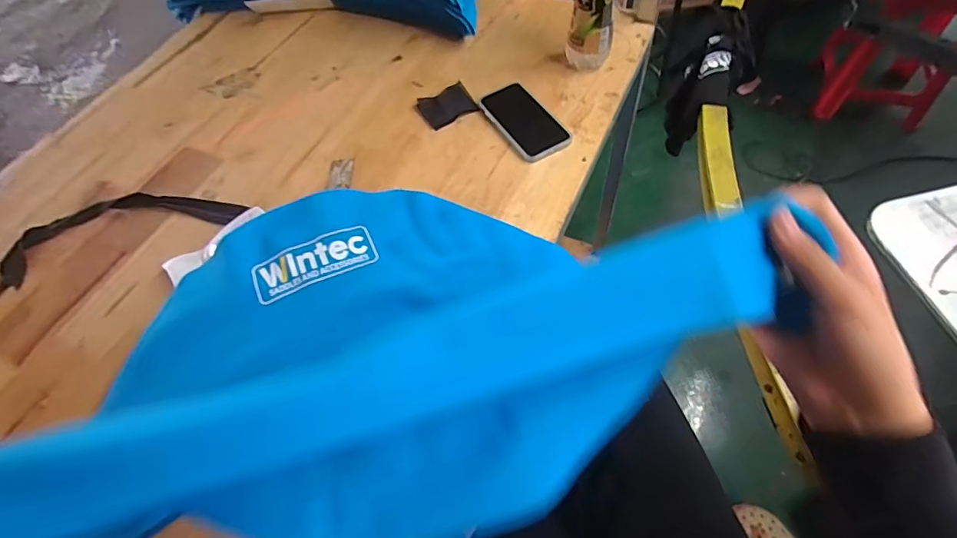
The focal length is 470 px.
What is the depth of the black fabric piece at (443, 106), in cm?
69.0
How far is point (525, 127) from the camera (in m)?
0.648
